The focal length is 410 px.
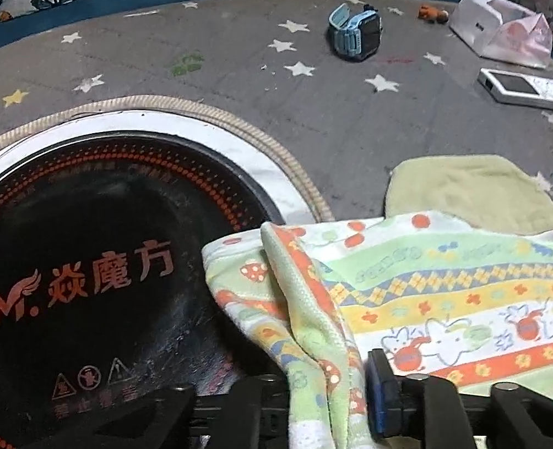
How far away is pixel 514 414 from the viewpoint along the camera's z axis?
70mm

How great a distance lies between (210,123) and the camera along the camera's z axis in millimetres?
281

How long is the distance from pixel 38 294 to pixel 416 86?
0.331 metres

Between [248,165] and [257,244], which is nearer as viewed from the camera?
[257,244]

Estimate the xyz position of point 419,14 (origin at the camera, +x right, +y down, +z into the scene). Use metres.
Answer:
(0.171, -0.274, 0.451)

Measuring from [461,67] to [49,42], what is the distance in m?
0.437

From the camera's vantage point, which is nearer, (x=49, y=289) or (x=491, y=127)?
(x=49, y=289)

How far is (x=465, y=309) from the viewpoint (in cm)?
17.5

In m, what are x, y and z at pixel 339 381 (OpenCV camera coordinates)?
(0.020, 0.052, 0.127)

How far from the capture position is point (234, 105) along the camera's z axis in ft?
0.961

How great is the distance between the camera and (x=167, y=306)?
0.195 m

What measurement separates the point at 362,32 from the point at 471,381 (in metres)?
0.300

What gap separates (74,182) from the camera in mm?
242

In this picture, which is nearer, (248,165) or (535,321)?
(535,321)

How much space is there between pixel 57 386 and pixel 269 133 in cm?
20.2

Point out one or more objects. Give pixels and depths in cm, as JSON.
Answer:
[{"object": "grey star-print table", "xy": [240, 56], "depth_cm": 33.9}, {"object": "small patterned garment", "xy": [493, 309], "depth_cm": 17.3}, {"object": "white remote", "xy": [532, 89], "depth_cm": 35.0}, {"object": "plain yellow-green cloth", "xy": [471, 193], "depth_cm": 23.3}, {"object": "blue watch", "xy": [356, 28], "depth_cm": 32.7}, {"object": "round black induction cooktop", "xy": [80, 282], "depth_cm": 20.0}]

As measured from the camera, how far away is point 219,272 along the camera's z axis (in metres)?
0.181

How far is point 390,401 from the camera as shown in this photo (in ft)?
0.317
